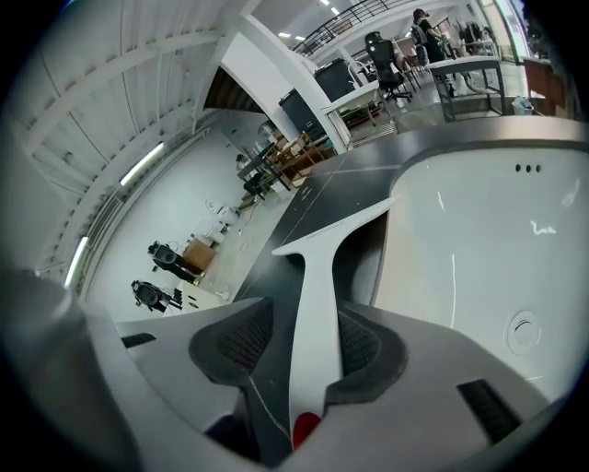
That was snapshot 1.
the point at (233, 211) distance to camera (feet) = 13
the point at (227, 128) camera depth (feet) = 13
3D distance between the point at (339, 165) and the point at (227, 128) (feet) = 18
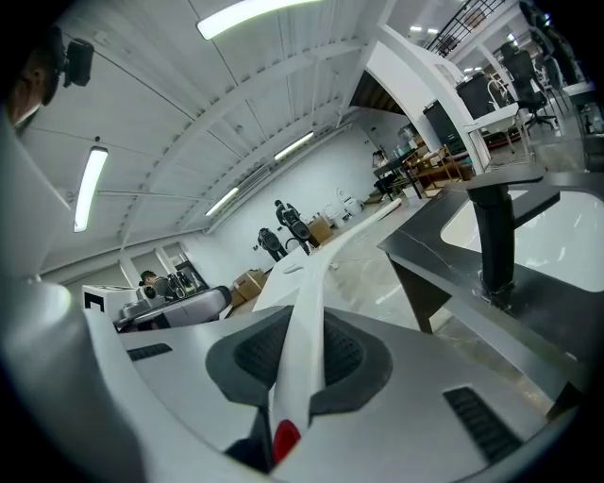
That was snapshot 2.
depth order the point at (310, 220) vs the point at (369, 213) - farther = point at (310, 220)
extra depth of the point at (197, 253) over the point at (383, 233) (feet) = 6
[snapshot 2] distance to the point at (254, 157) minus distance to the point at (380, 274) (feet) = 5
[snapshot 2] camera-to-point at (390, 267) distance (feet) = 5
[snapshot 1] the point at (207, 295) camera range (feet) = 5
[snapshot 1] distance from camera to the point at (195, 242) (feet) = 10
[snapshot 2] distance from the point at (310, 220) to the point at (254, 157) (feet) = 8
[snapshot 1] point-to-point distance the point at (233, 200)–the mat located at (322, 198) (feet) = 15
